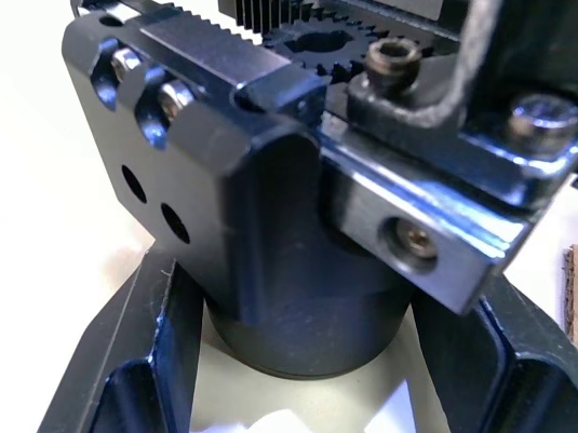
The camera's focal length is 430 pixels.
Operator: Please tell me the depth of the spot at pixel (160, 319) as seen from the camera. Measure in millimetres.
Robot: 63 mm
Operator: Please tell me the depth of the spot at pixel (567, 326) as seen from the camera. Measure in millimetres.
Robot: 101 mm
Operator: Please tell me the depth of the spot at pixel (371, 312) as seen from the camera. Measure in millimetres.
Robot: 72 mm
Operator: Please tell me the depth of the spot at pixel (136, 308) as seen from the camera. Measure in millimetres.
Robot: 64 mm
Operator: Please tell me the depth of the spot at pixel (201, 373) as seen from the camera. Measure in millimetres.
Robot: 89 mm
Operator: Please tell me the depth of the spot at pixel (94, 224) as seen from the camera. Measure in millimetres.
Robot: 111 mm
